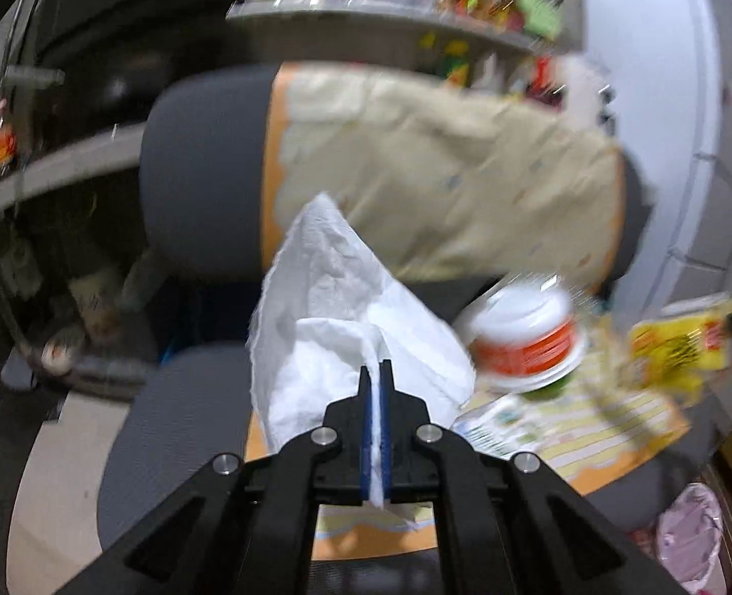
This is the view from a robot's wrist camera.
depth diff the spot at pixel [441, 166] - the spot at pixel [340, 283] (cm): 20.6
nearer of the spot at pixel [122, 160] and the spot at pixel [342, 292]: spot at pixel [342, 292]
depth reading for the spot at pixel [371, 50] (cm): 63.0
